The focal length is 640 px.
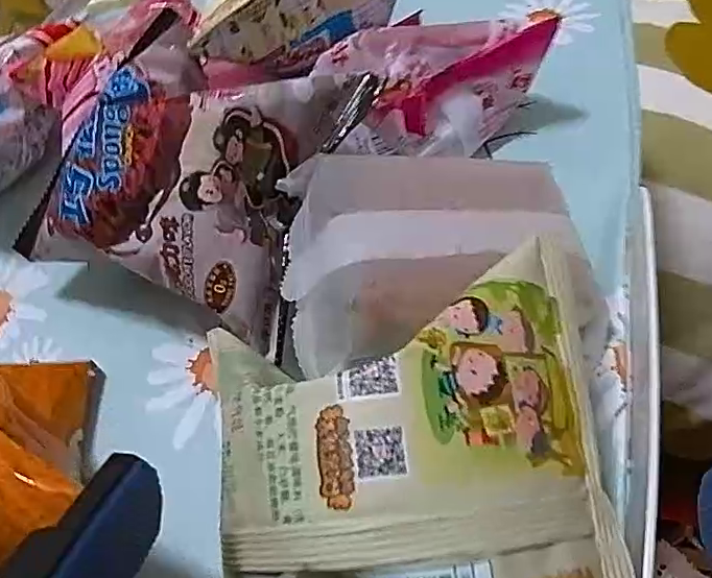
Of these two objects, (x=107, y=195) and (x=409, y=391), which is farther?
(x=107, y=195)

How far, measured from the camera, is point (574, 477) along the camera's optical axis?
0.119m

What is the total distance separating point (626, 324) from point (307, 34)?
0.178 metres

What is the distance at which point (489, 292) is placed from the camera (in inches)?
5.19

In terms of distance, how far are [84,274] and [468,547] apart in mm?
221

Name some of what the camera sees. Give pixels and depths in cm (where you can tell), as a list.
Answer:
- pale green snack packet (425,468): 11.3 cm
- purple chocolate-snack bag (174,197): 20.0 cm
- clear plastic tub (425,239)

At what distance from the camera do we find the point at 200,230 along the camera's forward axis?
20.1 centimetres

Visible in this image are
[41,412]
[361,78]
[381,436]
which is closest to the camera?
[381,436]

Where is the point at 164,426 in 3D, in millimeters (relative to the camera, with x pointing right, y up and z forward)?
(-69, -48, 218)

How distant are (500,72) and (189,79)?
12.2 cm

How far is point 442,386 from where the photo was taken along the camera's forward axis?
12.0 cm

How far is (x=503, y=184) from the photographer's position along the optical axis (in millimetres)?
199

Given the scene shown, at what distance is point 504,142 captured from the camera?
10.13 inches

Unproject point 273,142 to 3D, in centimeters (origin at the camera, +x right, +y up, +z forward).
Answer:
(-2.8, 4.9, 21.2)

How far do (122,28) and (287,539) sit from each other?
0.242 meters

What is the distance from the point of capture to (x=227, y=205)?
8.01 inches

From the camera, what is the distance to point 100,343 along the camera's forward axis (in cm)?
24.5

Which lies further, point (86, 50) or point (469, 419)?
point (86, 50)
